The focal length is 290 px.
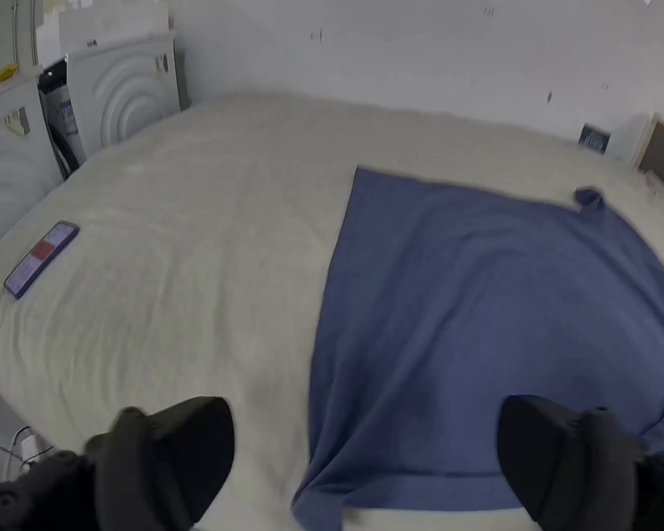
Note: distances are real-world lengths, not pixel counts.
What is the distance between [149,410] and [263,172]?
399mm

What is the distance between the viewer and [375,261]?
0.33m

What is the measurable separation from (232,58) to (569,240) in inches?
52.92

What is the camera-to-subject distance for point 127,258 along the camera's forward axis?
1.077 ft

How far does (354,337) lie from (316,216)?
0.19 metres

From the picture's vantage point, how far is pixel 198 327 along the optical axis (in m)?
0.26

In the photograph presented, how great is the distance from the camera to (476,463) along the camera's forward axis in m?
0.17

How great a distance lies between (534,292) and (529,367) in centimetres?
10.6

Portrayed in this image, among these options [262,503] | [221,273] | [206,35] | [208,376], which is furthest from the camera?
[206,35]

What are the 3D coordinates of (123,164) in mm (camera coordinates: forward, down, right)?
(534, -224, -483)

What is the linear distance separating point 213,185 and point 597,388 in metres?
0.59

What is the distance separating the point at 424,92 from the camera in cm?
97.5

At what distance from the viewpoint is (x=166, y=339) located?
9.86 inches

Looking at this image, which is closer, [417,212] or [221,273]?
[221,273]

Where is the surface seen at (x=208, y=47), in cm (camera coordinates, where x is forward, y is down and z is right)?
(97.3, -94.3, -57.0)

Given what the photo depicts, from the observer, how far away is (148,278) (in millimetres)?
305

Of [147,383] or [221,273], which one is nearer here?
[147,383]

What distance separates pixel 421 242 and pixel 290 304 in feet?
0.59

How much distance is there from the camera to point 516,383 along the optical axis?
21.5cm

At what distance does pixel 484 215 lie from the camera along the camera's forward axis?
0.39 m

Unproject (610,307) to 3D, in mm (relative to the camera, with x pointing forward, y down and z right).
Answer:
(267, 59, 373)

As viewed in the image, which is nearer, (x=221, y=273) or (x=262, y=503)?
(x=262, y=503)

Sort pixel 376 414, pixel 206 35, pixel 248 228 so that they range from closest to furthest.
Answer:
pixel 376 414, pixel 248 228, pixel 206 35
